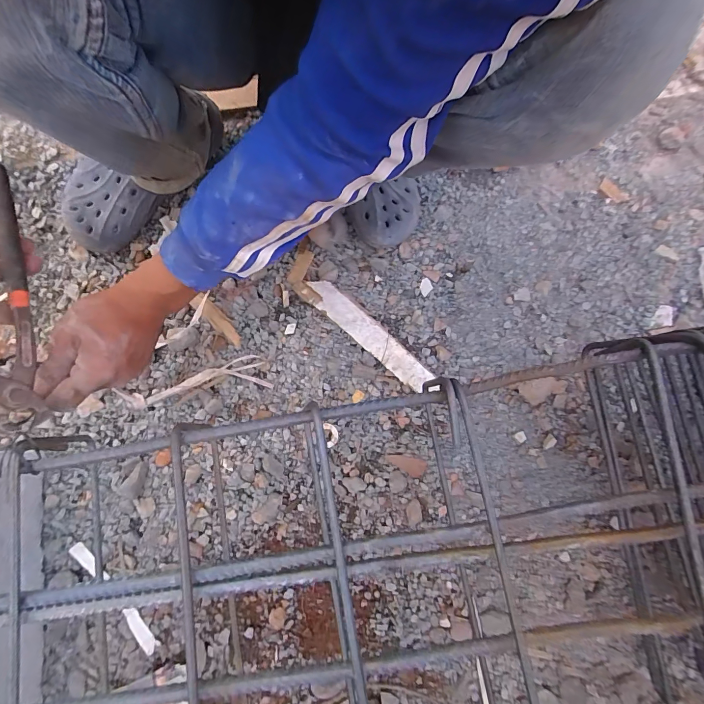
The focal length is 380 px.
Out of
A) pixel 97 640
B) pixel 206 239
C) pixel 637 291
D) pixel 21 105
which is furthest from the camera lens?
pixel 637 291

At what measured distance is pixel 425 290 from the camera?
54.3 cm

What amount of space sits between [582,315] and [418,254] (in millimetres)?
248

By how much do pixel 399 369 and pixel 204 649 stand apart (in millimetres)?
410

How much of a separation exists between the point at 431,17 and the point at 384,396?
0.40 m

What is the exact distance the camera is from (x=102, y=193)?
487 millimetres

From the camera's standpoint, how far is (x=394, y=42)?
0.626ft

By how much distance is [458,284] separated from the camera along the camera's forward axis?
54.7 centimetres

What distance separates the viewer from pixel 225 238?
0.989ft

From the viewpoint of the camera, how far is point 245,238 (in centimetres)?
30.3

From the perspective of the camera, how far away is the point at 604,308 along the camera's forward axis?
0.54 metres

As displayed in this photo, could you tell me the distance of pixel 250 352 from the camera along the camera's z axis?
1.716 feet

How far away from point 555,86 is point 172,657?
653mm

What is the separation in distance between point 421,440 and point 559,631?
0.788 ft

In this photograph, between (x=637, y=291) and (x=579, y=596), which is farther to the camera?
(x=637, y=291)

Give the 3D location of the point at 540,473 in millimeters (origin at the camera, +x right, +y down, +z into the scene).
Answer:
(247, 158, 507)

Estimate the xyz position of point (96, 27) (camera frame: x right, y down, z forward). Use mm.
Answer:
(-129, -165, 182)

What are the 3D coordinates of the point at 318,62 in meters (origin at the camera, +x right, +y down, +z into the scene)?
(-0.021, -0.183, 0.231)

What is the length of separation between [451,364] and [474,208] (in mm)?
241

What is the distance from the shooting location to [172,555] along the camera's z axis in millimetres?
469

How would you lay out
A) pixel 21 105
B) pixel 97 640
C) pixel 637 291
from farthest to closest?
pixel 637 291 → pixel 97 640 → pixel 21 105

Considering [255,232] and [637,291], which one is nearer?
[255,232]

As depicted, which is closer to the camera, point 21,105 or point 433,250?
point 21,105
